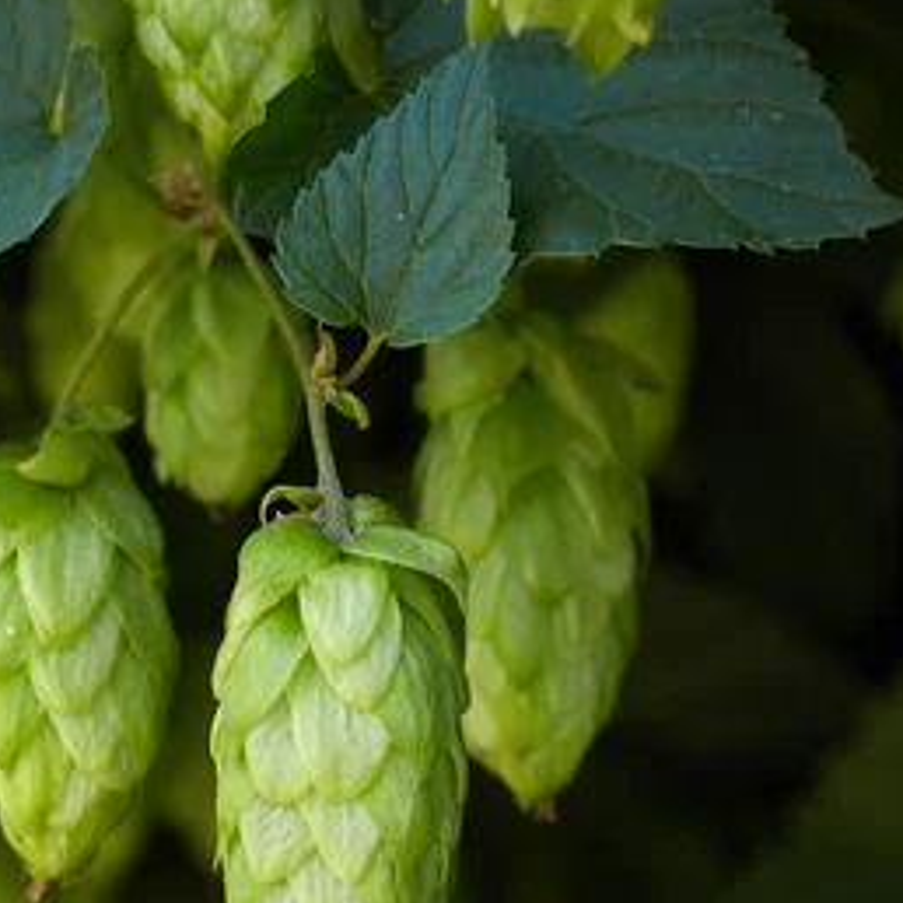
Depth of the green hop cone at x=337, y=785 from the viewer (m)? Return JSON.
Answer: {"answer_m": 0.291}
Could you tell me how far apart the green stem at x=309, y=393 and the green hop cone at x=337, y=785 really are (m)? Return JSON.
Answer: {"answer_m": 0.039}
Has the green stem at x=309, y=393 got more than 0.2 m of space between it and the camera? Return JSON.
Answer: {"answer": true}
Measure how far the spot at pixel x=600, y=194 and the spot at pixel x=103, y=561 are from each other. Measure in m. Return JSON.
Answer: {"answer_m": 0.052}
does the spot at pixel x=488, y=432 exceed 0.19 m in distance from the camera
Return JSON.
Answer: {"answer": true}
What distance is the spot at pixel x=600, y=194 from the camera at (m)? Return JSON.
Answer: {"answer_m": 0.319}
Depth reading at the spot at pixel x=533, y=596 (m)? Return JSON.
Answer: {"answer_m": 0.333}
